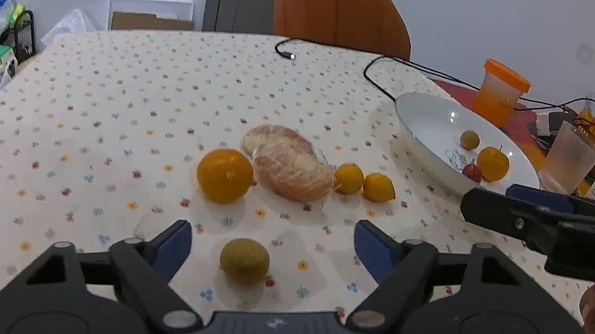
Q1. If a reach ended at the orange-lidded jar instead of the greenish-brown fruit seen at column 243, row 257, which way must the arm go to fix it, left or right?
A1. left

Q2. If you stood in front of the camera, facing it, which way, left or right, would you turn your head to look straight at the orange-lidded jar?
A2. left

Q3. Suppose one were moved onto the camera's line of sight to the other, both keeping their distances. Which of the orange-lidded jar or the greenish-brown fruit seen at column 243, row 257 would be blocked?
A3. the orange-lidded jar

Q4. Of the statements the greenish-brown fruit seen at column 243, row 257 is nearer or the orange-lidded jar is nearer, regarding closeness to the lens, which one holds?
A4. the greenish-brown fruit is nearer

